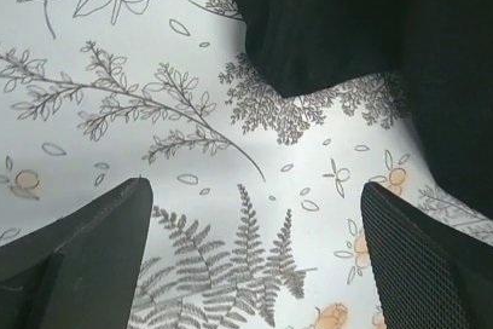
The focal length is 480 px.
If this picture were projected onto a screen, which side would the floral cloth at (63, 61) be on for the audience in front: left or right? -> left
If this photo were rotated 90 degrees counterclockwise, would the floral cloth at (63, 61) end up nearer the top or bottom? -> bottom
